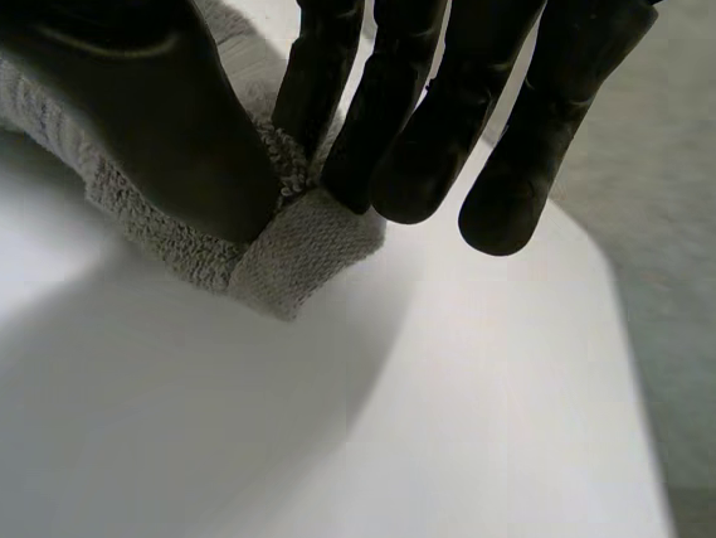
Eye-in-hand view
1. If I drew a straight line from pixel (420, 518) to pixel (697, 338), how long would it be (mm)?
511 mm
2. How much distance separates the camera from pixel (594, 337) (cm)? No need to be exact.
46 cm
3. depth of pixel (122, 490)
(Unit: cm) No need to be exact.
17 cm
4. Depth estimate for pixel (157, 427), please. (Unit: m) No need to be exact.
0.19 m
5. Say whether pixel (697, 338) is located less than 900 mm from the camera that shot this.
Yes
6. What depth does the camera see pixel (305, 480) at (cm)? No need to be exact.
22 cm
